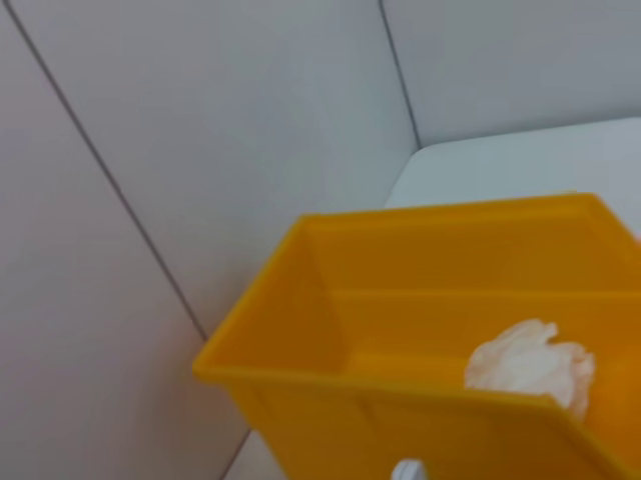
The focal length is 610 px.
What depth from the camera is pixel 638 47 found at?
56.5 centimetres

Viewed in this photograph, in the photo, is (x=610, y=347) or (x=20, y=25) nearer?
(x=20, y=25)

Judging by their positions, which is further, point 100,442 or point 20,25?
point 100,442

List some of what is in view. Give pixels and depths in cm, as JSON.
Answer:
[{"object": "paper ball", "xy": [531, 365], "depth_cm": 32.2}, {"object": "yellow trash can", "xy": [300, 299], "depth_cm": 39.4}]

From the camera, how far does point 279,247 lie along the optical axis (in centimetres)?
38.8

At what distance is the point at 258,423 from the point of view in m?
0.34

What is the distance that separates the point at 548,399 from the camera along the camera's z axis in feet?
0.76

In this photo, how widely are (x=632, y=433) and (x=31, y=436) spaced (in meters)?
0.30

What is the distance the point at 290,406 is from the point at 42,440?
12.1 centimetres

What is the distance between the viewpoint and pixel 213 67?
0.41 metres

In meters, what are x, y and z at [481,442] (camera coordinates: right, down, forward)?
(0.071, 0.086, 0.262)

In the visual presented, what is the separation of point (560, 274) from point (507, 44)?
0.34 metres

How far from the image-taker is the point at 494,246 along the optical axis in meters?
0.35

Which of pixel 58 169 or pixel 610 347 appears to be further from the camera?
pixel 610 347

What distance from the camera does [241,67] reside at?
1.421ft

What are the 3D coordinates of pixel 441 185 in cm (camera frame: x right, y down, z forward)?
(12.9, -5.8, 61.8)

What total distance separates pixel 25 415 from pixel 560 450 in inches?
9.37

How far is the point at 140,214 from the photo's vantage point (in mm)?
351
